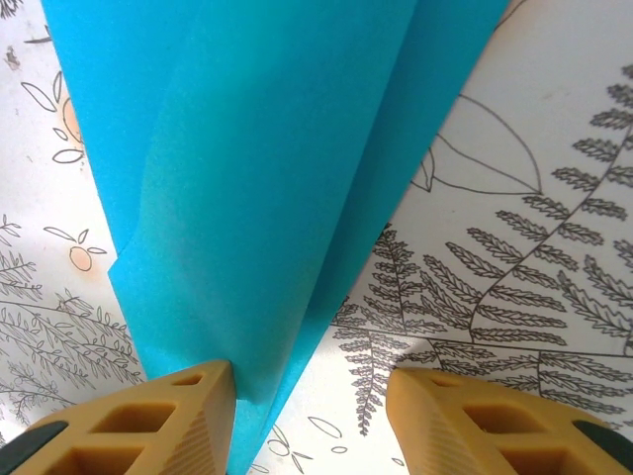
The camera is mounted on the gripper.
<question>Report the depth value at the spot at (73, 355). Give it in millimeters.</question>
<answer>135</answer>
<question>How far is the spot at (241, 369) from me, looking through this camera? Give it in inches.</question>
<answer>3.8</answer>
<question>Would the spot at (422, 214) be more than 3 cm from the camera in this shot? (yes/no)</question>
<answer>yes</answer>
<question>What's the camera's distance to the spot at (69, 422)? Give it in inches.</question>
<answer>2.5</answer>
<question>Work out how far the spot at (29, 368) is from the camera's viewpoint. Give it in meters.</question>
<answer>0.151</answer>
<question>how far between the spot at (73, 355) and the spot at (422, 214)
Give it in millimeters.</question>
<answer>130</answer>
